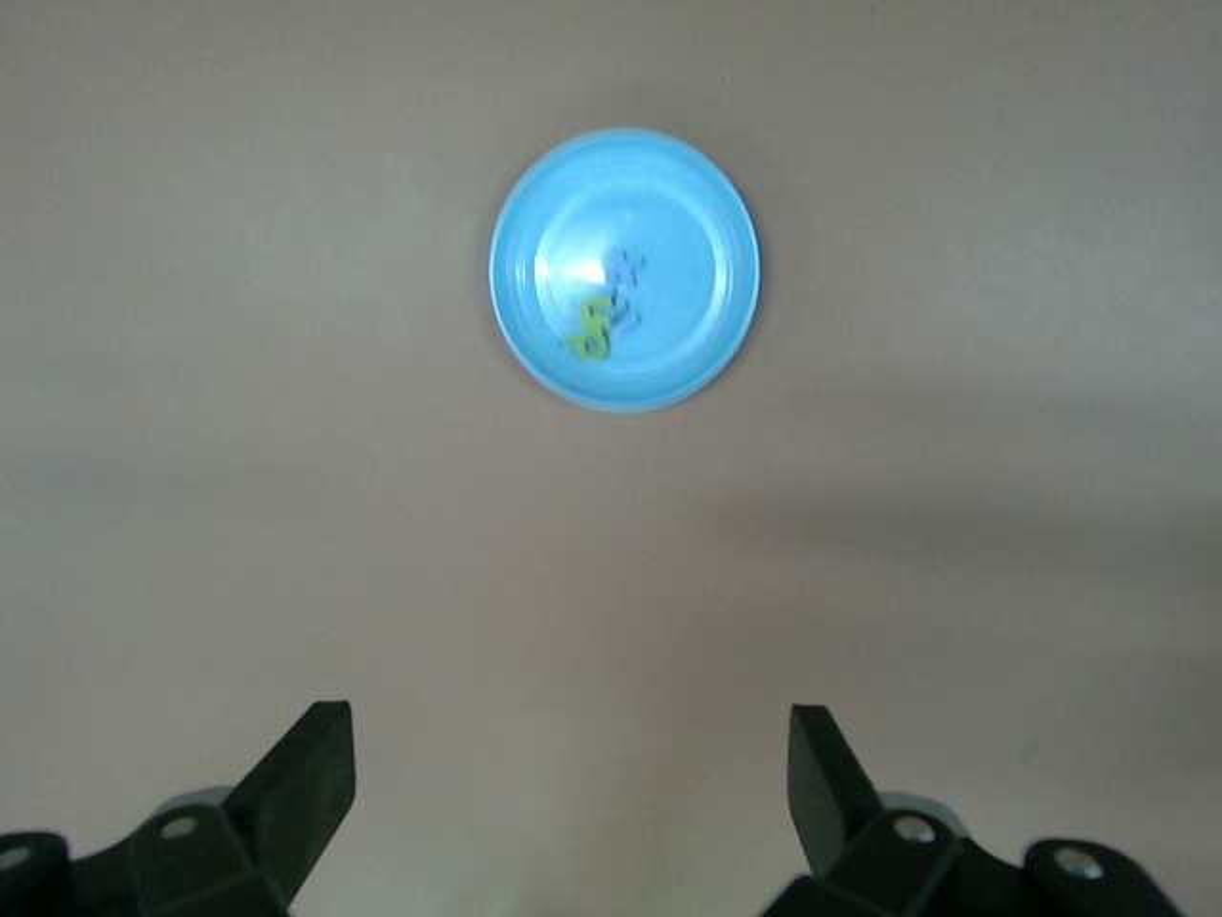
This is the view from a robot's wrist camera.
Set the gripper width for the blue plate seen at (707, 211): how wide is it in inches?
About 7.9 inches
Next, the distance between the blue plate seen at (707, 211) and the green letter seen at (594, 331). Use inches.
About 4.8 inches
